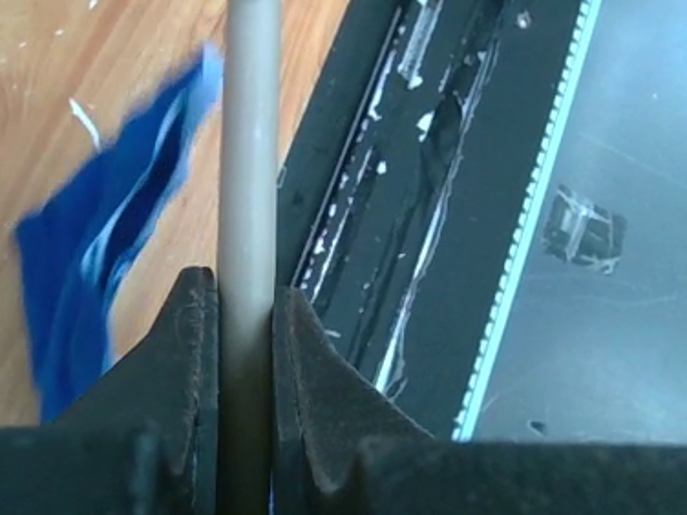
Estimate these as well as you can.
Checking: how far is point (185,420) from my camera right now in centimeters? 8
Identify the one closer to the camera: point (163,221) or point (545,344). point (163,221)
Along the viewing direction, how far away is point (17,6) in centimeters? 41
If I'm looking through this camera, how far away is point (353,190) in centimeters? 47
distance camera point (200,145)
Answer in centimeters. 44
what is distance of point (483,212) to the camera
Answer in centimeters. 50
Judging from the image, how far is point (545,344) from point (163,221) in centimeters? 25
